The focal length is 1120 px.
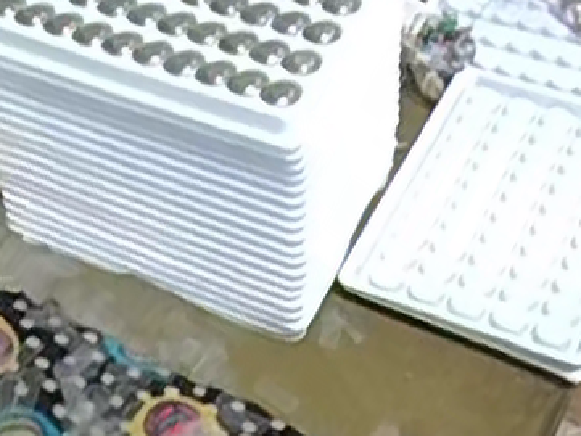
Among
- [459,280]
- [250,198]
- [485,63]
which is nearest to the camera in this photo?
[250,198]

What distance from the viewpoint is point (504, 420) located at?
394 mm

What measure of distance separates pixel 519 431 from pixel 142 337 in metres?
0.139

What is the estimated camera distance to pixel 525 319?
406mm

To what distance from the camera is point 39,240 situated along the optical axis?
17.36 inches

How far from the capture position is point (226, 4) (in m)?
0.383

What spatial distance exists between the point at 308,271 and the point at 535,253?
9.2 cm

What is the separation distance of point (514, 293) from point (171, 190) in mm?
131

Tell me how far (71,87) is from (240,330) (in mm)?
110

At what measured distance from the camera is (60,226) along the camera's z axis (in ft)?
1.413

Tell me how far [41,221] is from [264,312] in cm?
9.6

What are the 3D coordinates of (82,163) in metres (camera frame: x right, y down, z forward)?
(-0.075, -0.020, 0.401)

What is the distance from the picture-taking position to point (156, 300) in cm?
42.7

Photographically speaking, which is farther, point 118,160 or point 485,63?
point 485,63

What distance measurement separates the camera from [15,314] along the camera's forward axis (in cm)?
41.4

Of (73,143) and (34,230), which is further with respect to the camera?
(34,230)

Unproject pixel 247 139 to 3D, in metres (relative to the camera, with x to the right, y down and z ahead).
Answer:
(-0.014, -0.025, 0.355)

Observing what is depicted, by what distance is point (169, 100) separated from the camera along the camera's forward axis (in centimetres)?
36.1

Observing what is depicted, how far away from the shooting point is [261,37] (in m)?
0.372

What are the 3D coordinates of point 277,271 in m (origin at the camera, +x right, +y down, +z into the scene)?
(-0.005, 0.019, 0.394)

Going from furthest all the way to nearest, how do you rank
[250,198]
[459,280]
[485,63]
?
[485,63] → [459,280] → [250,198]

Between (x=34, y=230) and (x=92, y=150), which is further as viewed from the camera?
(x=34, y=230)

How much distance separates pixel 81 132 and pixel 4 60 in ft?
0.118
